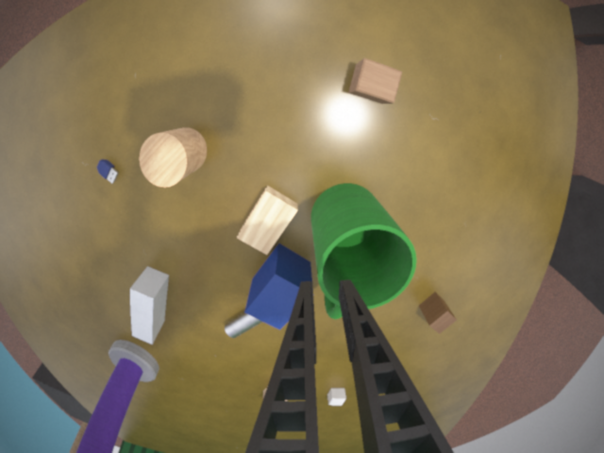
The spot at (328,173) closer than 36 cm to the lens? yes
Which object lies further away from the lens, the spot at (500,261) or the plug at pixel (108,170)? spot at (500,261)
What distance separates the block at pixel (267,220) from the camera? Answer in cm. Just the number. 23.2
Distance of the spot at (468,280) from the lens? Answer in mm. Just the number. 289
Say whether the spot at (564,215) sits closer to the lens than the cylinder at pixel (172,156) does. no
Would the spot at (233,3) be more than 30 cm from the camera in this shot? no
